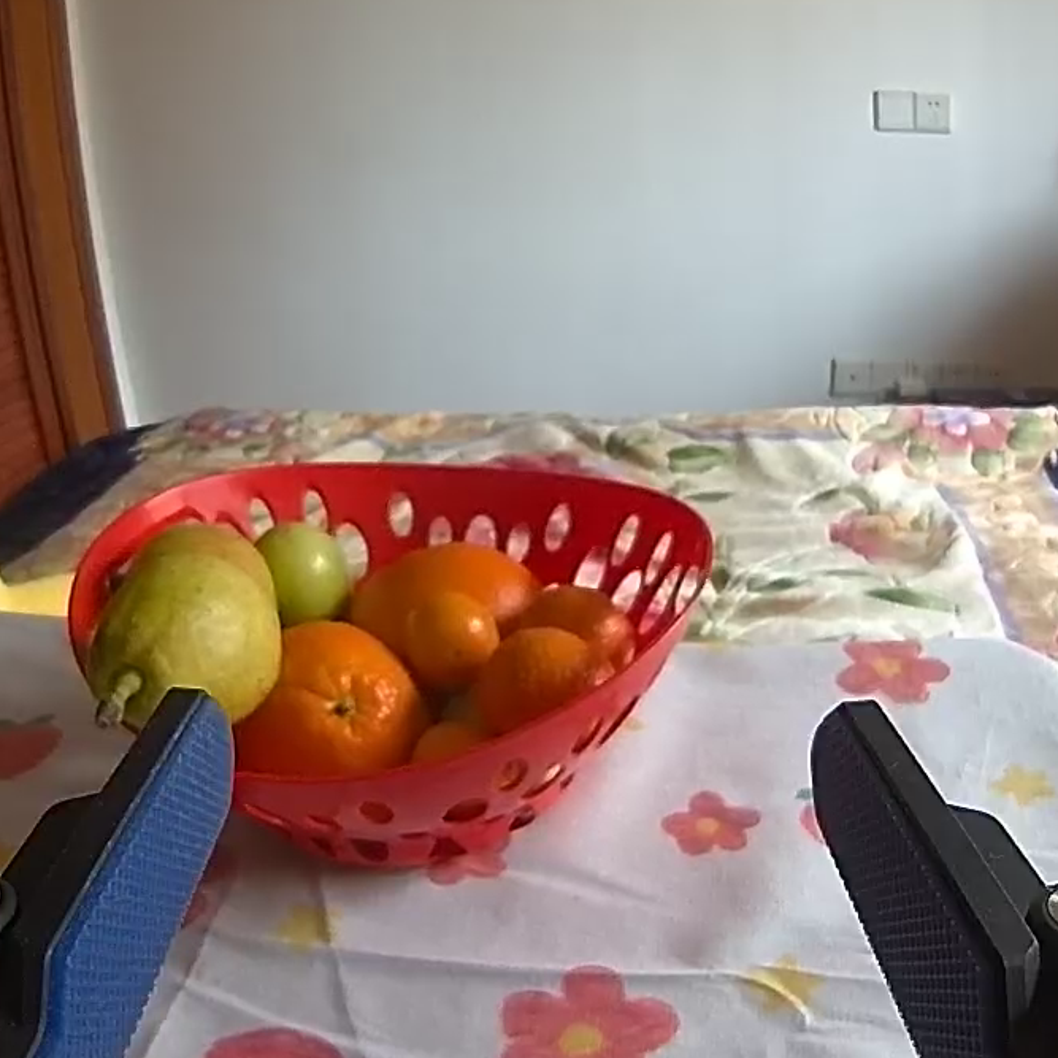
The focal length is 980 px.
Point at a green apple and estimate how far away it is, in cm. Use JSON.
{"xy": [305, 559], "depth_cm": 40.5}
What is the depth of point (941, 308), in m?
2.04
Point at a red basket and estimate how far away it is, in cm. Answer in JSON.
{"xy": [613, 536], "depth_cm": 42.5}
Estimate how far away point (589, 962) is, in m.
0.29
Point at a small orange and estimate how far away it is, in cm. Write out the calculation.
Location: (543, 667)
Edges: (476, 702), (584, 643)
Apparent span = sqrt((584 - 476)^2 + (702 - 643)^2) = 123 px
Real span ≈ 4.1 cm
Distance = focal length * real span / apparent span = 980 * 4.1 / 123 = 32.7 cm
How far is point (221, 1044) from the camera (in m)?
0.26
